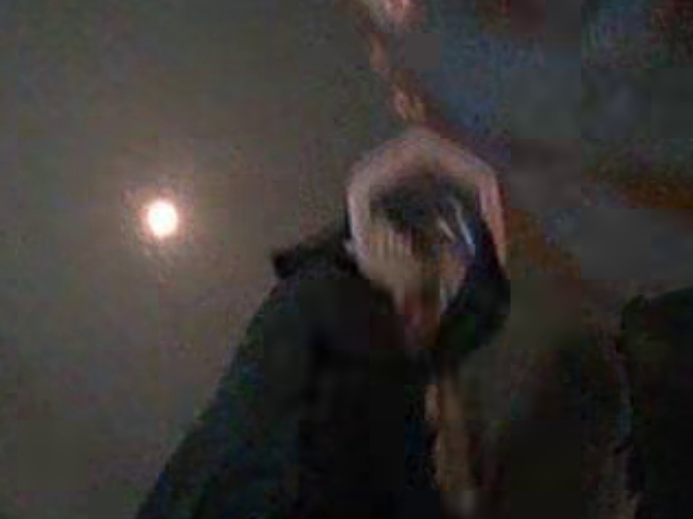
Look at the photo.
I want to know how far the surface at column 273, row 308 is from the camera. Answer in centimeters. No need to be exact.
9

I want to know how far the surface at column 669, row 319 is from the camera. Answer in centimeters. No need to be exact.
9

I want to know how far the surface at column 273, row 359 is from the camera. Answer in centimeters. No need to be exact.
8

